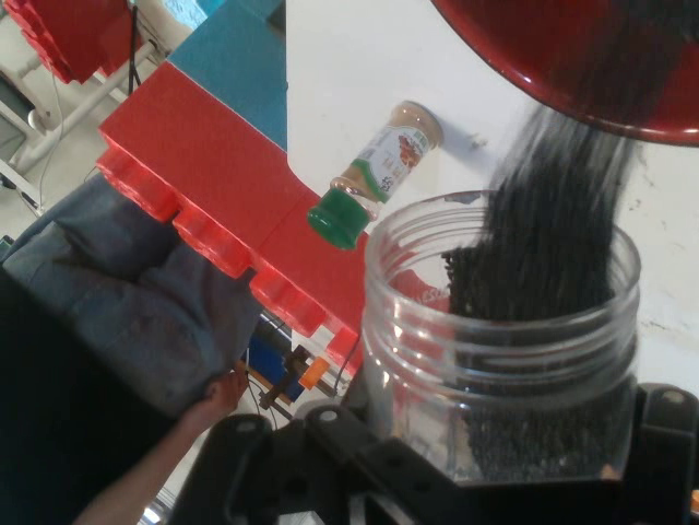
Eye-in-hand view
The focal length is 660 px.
(1) Need the farther of point (x=208, y=234) and point (x=8, y=111) from the camera.
Solution: point (x=8, y=111)
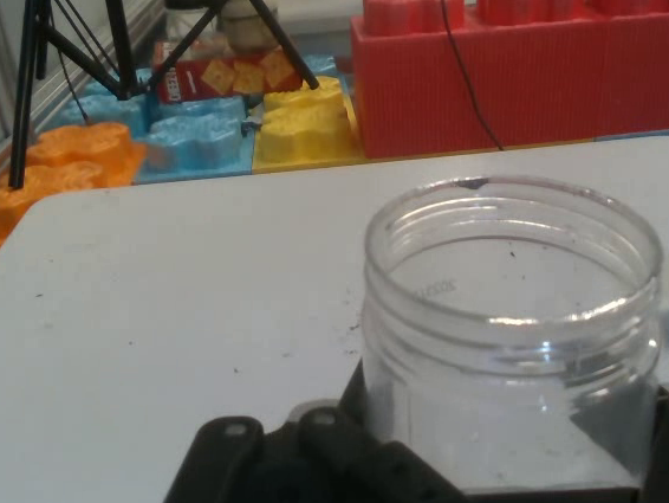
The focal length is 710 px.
(2) Need the farther of point (x=163, y=374) and point (x=208, y=60) from the camera.
Solution: point (x=208, y=60)
